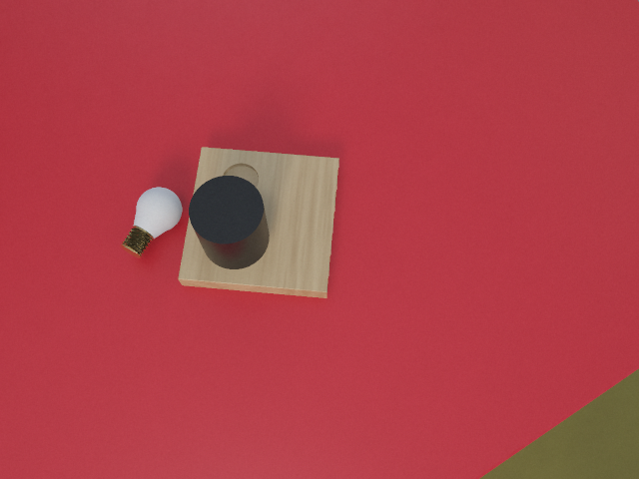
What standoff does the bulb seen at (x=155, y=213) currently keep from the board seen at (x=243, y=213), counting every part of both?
0.6 centimetres
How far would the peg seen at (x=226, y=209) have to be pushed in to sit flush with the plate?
5.0 centimetres
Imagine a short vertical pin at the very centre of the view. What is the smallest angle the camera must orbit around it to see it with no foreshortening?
69 degrees
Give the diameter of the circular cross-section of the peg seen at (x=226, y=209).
4.7 centimetres
